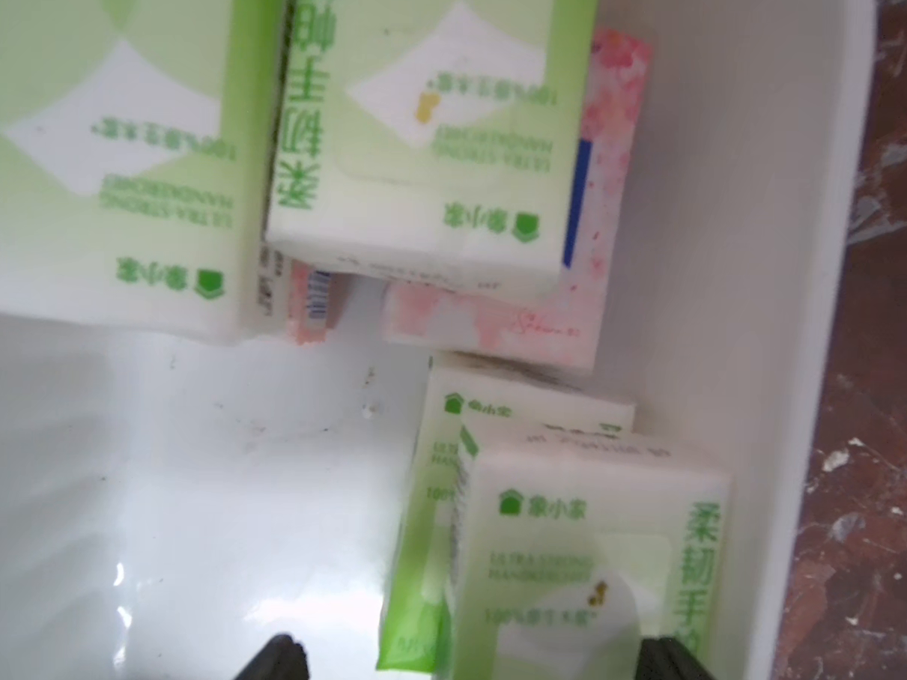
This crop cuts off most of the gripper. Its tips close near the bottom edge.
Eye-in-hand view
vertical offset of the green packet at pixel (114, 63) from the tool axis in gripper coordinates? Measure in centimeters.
9.2 centimetres up
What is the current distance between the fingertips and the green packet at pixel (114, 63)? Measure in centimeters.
Approximately 11.1 centimetres
